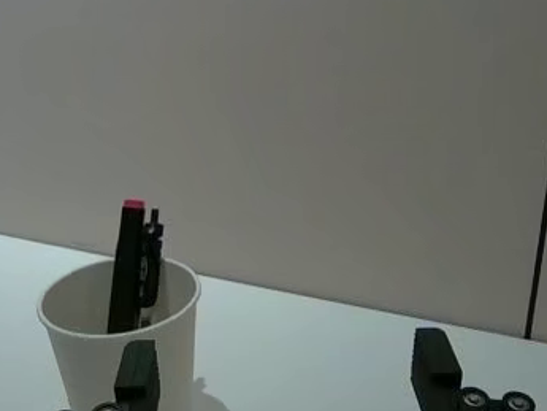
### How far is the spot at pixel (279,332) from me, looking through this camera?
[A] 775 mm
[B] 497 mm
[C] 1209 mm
[B]

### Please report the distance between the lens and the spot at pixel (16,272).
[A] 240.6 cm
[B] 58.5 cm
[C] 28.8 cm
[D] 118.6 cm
[B]

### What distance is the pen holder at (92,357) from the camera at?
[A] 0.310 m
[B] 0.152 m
[A]

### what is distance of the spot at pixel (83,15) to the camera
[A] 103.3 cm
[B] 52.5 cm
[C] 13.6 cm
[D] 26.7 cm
[B]

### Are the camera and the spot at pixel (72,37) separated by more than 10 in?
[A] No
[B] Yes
[B]

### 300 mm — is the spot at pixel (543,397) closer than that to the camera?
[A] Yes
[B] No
[B]

